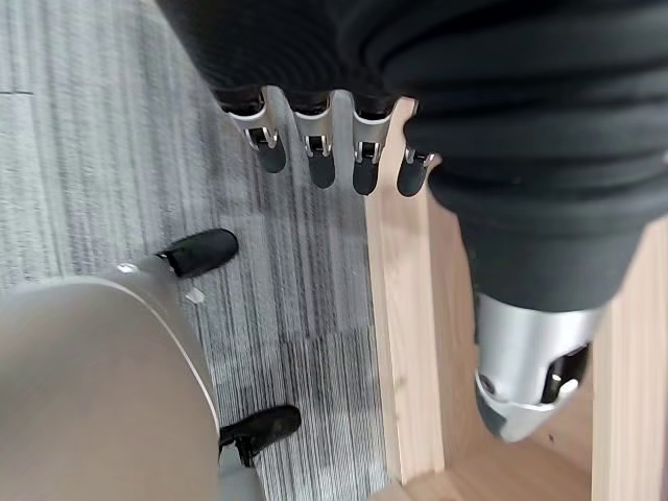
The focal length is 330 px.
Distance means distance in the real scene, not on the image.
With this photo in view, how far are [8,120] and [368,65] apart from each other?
2.155ft

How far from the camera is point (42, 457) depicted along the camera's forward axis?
0.11 meters

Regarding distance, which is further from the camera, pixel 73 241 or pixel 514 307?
pixel 73 241

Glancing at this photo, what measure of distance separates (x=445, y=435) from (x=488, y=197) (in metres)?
0.76

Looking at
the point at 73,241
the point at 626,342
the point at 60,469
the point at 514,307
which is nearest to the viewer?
the point at 514,307

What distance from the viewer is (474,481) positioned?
0.66 meters

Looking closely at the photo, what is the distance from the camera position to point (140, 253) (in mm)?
535

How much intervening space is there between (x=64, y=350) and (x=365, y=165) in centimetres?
16.3

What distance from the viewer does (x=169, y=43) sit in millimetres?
526

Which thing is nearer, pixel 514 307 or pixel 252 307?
pixel 514 307

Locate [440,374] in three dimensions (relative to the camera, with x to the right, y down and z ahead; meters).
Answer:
(0.208, 0.220, 0.683)

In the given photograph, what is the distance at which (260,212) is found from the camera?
0.59 metres

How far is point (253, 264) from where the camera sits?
23.43 inches

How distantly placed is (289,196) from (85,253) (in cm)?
33.5

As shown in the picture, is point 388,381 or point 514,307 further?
point 388,381

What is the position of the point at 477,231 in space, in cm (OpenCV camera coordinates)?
(2.8, -0.8, 6.7)

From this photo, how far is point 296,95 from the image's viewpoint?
102mm

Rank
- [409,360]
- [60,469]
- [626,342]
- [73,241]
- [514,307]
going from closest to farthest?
[514,307]
[60,469]
[626,342]
[73,241]
[409,360]

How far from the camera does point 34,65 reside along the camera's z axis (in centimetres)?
47.5

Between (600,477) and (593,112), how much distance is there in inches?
16.05

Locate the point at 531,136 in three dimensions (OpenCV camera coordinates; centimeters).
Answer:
(3.0, -2.1, 5.1)

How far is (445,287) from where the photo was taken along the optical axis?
669mm

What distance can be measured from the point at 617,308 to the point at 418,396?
45.9cm
